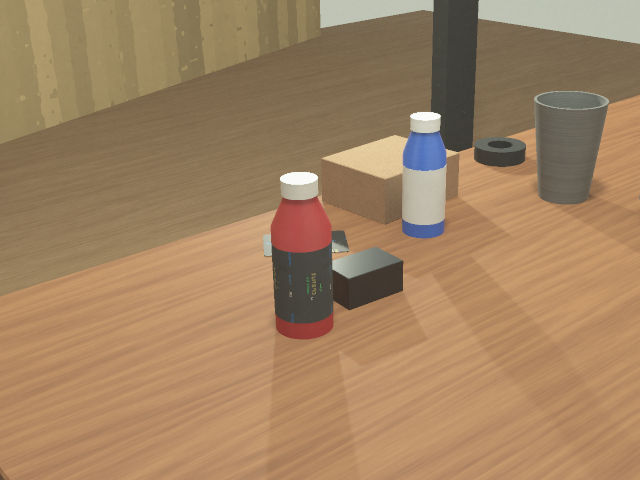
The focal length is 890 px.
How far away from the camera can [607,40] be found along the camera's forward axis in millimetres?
5812

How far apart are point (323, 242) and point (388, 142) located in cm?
36.7

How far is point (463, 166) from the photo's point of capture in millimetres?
1127

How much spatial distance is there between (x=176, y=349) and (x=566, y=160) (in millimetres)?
488

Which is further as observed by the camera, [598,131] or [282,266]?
[598,131]

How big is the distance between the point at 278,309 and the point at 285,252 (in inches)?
2.23

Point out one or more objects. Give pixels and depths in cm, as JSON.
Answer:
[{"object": "cup", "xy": [567, 143], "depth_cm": 96.4}, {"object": "bottle", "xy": [424, 178], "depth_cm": 89.8}]

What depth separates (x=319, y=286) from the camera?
0.726 m

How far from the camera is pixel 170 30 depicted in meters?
4.910

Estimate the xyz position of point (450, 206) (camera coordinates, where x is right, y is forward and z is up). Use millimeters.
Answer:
(147, 1004, 38)

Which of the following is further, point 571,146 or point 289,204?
point 571,146

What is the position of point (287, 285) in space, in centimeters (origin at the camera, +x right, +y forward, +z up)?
(-2.6, 72.4, -3.7)

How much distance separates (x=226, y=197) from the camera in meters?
3.373

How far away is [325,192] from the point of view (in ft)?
3.342

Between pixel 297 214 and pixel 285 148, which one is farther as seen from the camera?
pixel 285 148

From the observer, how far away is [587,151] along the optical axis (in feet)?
3.182

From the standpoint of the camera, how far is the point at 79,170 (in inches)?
146.03

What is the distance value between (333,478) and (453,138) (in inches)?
87.99
